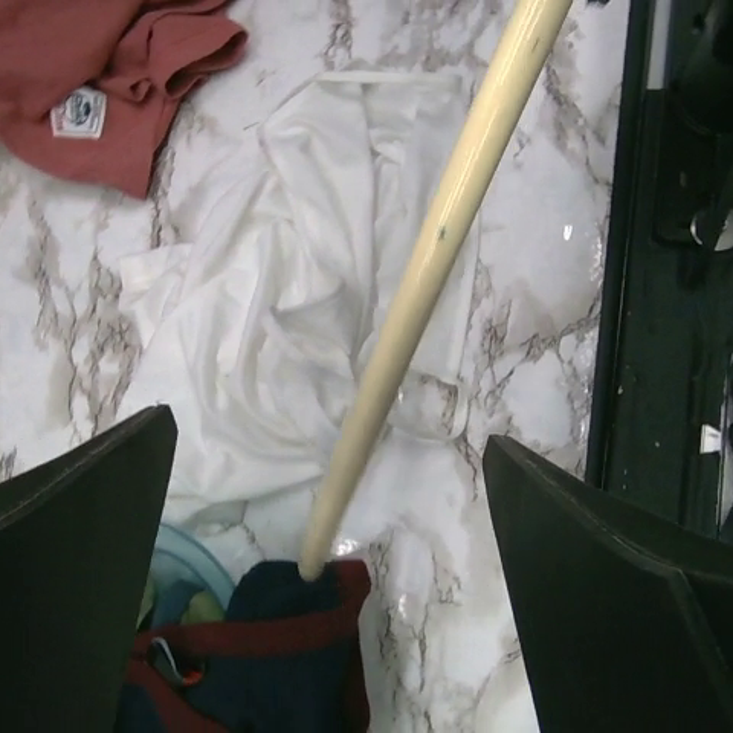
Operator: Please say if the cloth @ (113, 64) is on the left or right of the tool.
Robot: left
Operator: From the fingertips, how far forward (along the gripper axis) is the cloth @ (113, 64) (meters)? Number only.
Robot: 0.389
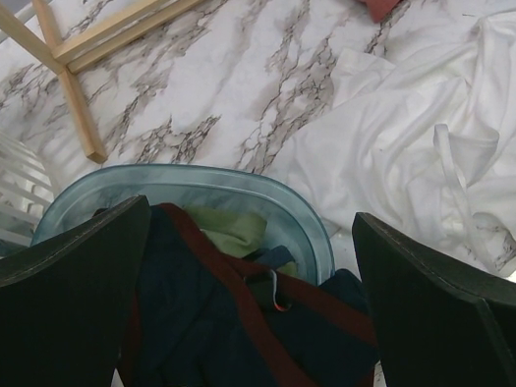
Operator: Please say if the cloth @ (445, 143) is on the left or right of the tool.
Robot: right
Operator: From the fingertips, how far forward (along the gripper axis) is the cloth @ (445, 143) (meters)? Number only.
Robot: 0.125
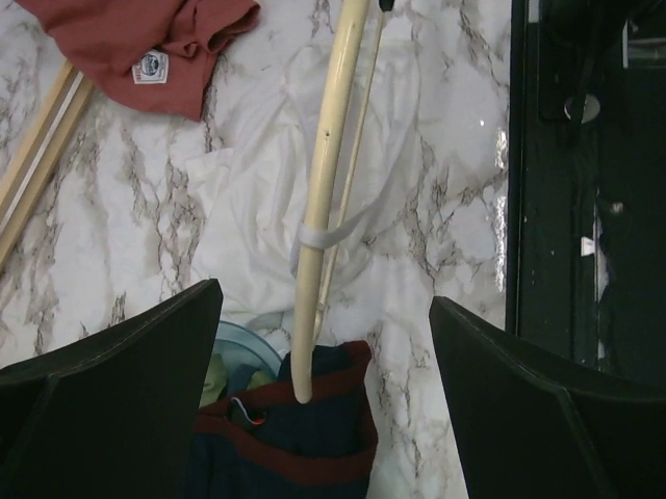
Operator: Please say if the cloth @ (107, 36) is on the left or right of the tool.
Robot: left
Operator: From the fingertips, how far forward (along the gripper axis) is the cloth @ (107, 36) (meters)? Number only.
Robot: 0.376
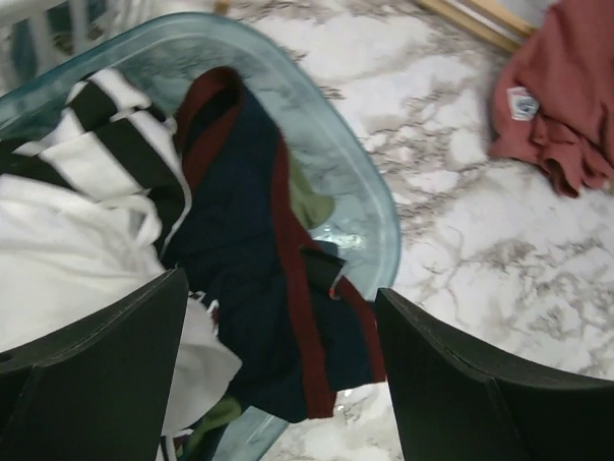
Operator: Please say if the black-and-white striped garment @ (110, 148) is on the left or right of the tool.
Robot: left
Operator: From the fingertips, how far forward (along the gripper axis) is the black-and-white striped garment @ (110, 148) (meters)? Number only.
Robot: 0.056
